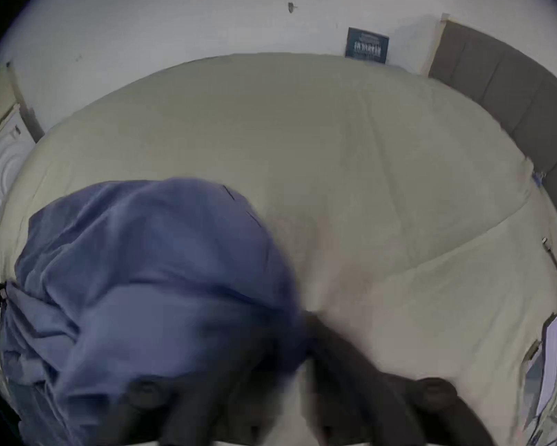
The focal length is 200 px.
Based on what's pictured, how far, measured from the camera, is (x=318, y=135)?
0.199 m

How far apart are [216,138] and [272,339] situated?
203mm

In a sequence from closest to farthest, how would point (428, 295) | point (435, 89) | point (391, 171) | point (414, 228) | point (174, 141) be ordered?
point (428, 295)
point (414, 228)
point (391, 171)
point (174, 141)
point (435, 89)

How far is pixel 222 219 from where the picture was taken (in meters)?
0.141

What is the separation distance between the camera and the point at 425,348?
9.3cm

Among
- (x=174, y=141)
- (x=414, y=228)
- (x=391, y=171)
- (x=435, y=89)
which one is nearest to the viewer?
(x=414, y=228)

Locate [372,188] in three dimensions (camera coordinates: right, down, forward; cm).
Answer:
(8.3, -3.1, 16.0)

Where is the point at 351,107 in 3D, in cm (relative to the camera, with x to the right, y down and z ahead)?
(10.1, -16.7, 23.8)

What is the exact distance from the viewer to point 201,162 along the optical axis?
181mm

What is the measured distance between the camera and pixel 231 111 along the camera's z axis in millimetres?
235

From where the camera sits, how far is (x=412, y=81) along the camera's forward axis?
1.242 feet

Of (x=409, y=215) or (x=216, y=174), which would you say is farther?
(x=216, y=174)

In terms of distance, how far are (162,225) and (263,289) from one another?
99 millimetres

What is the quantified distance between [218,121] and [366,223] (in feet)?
0.694

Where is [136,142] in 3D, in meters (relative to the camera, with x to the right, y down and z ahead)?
(-0.201, -0.112, 0.216)

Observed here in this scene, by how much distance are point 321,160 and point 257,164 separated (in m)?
0.060

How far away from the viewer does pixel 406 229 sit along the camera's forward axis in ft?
0.457

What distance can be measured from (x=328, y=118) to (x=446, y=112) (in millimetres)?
315

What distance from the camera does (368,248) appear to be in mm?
133

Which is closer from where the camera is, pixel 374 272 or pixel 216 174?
pixel 374 272

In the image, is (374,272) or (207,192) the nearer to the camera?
(374,272)

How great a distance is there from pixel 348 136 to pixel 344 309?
7.05 inches

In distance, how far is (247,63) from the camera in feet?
1.361
